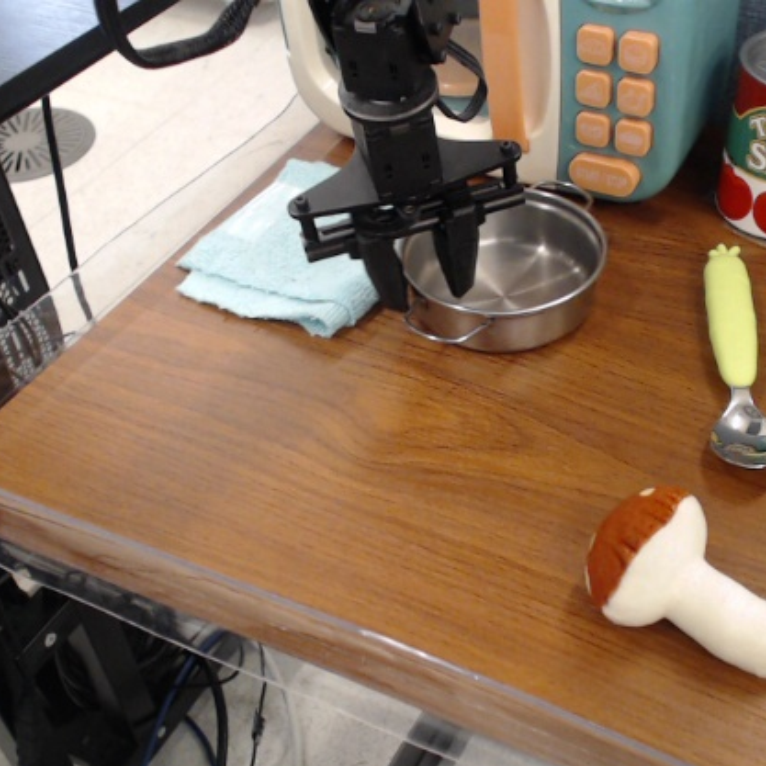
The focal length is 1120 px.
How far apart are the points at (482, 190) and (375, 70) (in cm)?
8.7
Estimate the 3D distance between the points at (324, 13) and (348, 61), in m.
0.02
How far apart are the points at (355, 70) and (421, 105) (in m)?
0.03
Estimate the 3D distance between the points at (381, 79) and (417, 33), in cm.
2.2
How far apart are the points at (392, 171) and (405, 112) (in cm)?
3.4
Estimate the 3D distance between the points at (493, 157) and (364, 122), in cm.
6.8
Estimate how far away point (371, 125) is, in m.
0.44
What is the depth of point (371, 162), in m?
0.46
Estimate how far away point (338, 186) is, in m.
0.48
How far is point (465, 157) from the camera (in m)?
0.48
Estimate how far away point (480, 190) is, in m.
0.50
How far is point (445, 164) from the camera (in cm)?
48.3
